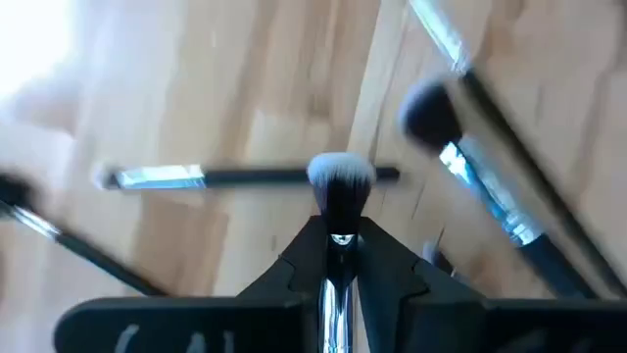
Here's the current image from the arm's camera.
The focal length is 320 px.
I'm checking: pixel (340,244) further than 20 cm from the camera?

No

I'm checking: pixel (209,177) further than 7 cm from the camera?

Yes

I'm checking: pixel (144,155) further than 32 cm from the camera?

No

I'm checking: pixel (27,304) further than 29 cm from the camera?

No

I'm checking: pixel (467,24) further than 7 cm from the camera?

Yes

